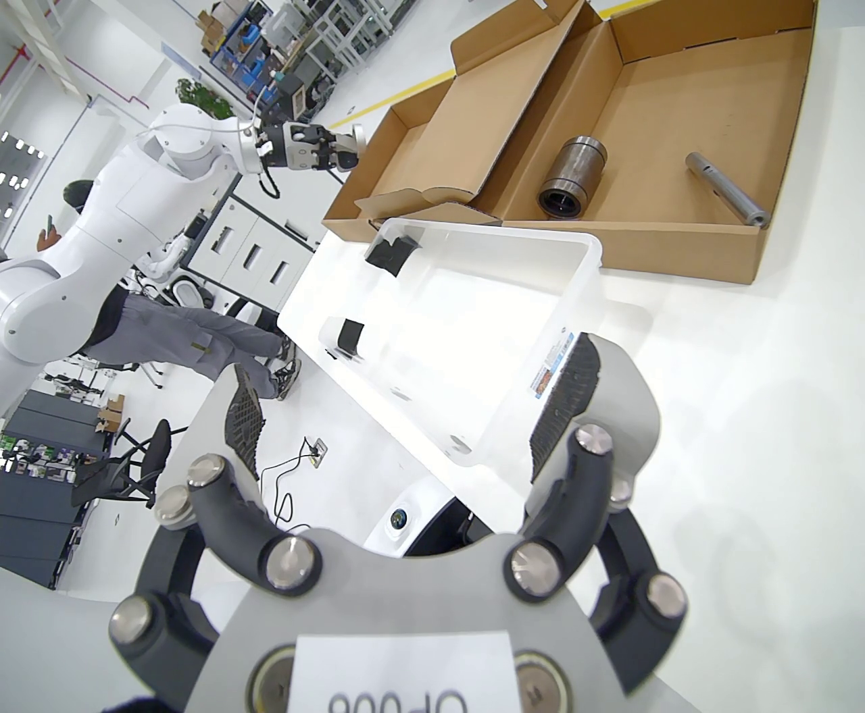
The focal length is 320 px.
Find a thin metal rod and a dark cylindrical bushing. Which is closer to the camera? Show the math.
Thin metal rod: pixel (728, 187), depth: about 23.6 cm
Dark cylindrical bushing: pixel (572, 178), depth: about 33.8 cm
Compare the depths: 23.6 < 33.8
Closer: thin metal rod
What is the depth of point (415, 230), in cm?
41.9
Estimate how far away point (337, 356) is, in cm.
40.0
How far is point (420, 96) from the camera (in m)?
0.65
